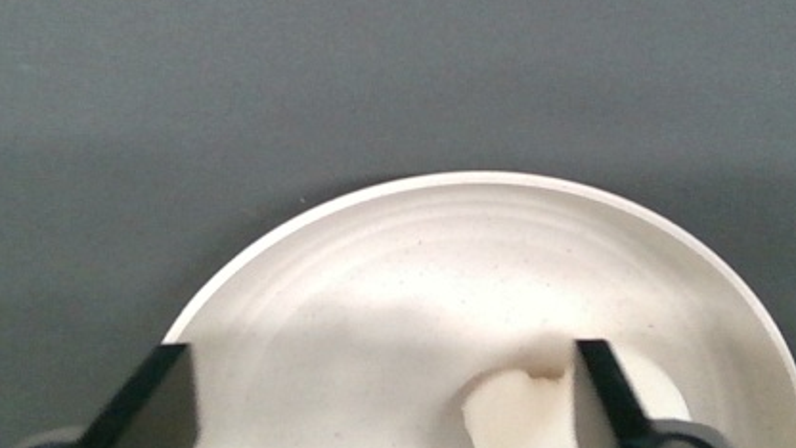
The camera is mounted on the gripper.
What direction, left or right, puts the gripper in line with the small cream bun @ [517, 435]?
right
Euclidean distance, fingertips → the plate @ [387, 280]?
54 mm
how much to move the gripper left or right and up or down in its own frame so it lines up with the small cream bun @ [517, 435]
right: 34 mm, down: 32 mm
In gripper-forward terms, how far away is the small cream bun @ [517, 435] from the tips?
43 mm
